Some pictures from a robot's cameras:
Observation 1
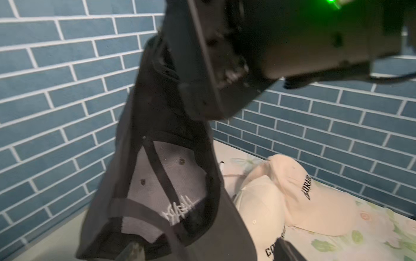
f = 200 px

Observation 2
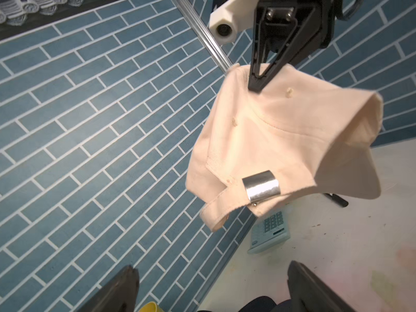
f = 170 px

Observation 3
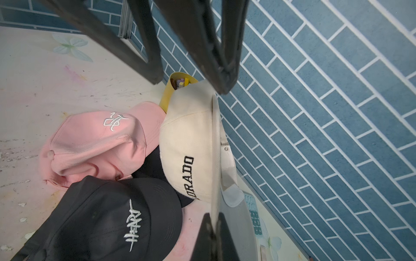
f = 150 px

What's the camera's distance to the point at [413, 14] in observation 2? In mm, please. It's 367 millimetres away.
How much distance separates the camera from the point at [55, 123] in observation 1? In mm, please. Somewhere near 455 millimetres.
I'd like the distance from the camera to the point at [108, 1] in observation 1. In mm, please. Estimated at 479 millimetres.
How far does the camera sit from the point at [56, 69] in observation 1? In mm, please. I'd estimate 429 millimetres.
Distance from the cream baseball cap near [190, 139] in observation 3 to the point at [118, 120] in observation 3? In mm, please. Around 256 millimetres.
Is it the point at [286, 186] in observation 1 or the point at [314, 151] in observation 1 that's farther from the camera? The point at [314, 151] in observation 1 is further away.
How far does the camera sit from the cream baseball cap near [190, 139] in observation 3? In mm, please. The depth is 129 millimetres.
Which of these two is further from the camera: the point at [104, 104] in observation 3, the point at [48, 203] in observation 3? The farther one is the point at [104, 104] in observation 3.
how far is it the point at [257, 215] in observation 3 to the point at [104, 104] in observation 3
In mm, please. Best guess: 574 millimetres.
